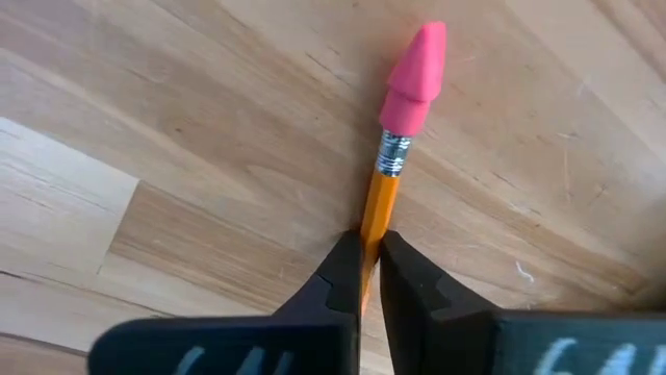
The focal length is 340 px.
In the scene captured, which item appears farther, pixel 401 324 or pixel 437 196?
pixel 437 196

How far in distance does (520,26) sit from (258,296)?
11.1cm

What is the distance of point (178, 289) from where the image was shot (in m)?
0.114

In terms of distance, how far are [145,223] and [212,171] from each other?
0.028 metres

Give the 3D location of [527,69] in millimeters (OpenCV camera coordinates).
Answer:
(46, -29, 83)

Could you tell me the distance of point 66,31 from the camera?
7.2 cm

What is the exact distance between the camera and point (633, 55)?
0.083m

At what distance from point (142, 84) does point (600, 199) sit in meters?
0.135

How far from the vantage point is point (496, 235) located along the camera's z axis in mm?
111

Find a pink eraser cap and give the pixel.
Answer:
(416,64)

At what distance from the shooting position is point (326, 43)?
0.251 ft

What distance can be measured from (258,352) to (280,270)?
78mm

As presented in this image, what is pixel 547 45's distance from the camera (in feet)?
0.262

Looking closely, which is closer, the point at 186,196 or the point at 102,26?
the point at 102,26

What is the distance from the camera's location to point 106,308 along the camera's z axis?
0.117 meters

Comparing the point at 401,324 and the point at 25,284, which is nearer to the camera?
the point at 401,324

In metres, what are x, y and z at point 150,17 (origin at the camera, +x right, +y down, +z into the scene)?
(-0.040, -0.037, 0.071)

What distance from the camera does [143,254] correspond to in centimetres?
10.6
